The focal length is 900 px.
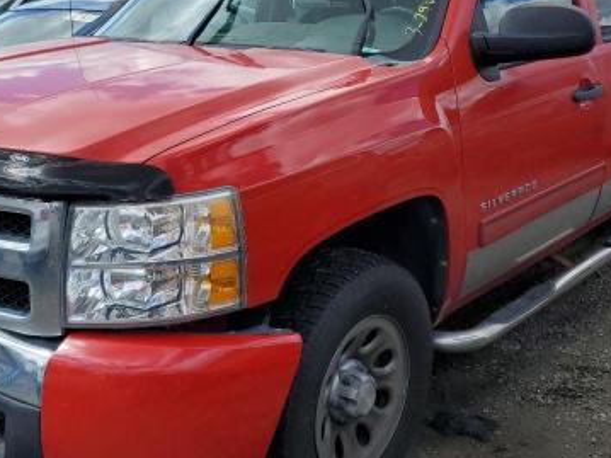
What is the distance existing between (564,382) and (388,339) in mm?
1359

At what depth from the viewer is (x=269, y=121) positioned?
7.64 feet

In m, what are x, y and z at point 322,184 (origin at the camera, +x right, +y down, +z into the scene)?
(0.04, -0.12, 2.40)

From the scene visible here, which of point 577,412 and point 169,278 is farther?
point 577,412

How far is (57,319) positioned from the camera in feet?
6.89

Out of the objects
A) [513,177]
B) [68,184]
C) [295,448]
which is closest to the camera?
[68,184]

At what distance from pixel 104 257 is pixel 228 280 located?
0.30 metres

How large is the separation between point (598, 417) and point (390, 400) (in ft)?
3.62

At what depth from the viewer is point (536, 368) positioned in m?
3.98

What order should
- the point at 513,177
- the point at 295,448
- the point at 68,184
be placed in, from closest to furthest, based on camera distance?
the point at 68,184 < the point at 295,448 < the point at 513,177

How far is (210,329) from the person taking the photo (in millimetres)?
2217

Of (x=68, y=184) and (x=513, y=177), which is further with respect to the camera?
(x=513, y=177)

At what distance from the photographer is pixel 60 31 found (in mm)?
7765

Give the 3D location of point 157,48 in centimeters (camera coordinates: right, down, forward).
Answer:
(-55, -67, 332)

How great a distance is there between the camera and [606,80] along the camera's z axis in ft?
12.6

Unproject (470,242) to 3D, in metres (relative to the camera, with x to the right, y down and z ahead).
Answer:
(0.56, 0.04, 3.11)

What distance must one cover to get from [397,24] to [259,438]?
1.56 m

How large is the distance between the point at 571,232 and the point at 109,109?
237cm

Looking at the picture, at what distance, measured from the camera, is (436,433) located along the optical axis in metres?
3.41

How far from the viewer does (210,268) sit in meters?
2.13

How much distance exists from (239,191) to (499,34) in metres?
1.32

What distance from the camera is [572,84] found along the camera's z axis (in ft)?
11.7
